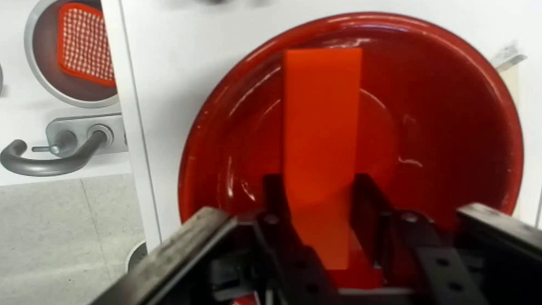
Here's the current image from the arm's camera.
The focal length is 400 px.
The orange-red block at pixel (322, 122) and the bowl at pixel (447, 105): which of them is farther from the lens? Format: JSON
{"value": "bowl"}
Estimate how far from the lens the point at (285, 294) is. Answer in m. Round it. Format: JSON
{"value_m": 0.09}
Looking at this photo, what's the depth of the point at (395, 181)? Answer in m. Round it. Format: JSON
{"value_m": 0.22}
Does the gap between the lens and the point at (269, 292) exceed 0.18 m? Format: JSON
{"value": false}
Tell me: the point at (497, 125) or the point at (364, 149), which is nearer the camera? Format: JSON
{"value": "point at (497, 125)"}
